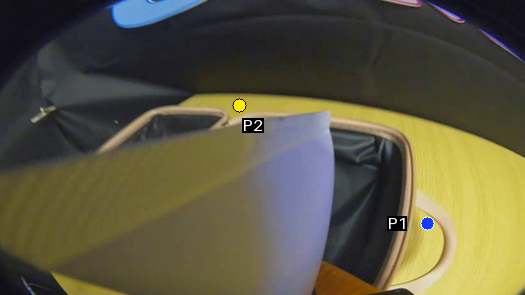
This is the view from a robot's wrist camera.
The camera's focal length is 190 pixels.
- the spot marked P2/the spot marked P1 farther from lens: The spot marked P2.
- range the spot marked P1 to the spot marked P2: 44.8 centimetres.
